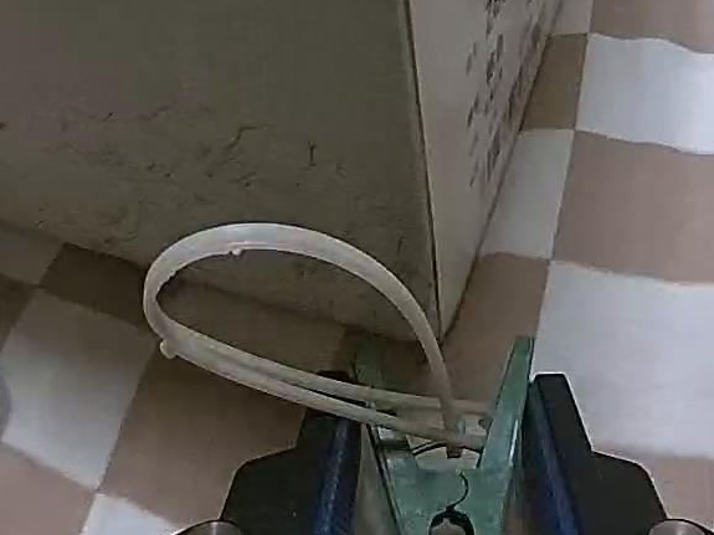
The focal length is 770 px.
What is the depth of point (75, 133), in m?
0.127
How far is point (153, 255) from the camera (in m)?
0.156
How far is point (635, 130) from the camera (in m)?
0.182
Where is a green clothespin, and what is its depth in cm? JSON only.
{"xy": [446, 504], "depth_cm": 11.1}
